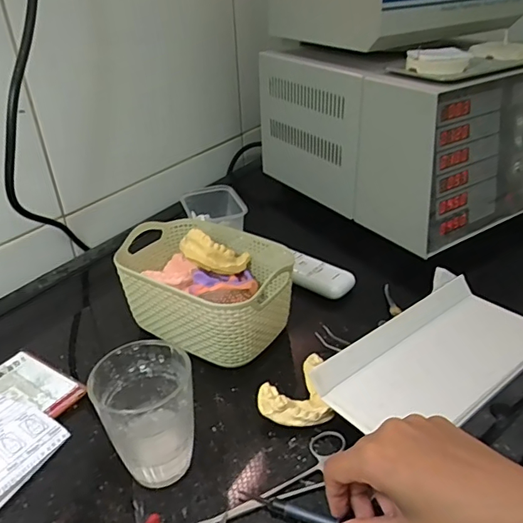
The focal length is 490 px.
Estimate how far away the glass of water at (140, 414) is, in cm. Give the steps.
Endpoints: (145, 340), (145, 487)
Physical span ≈ 10.8 cm
Span in pixels = 487 - 340 = 147 px
Distance = focal length · physical span / span in pixels = 490 · 10.8 / 147 = 36.0 cm
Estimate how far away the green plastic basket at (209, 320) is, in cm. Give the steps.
Endpoints: (113, 264), (294, 264)
Physical span ≈ 18.3 cm
Span in pixels = 294 - 113 = 181 px
Distance = focal length · physical span / span in pixels = 490 · 18.3 / 181 = 49.5 cm
